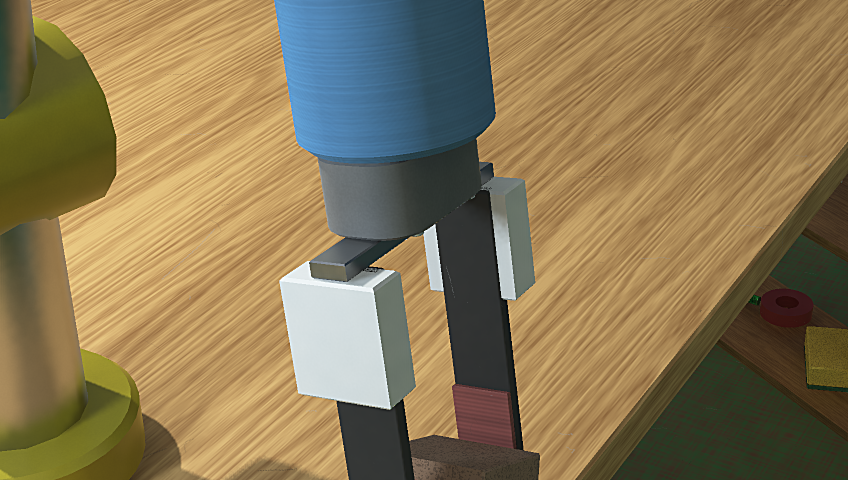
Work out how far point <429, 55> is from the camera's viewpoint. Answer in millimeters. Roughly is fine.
approx. 450 mm
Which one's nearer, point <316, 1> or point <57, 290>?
point <316, 1>
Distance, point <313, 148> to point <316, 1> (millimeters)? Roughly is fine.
approx. 49 mm
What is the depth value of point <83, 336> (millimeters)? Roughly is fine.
approx. 905 mm
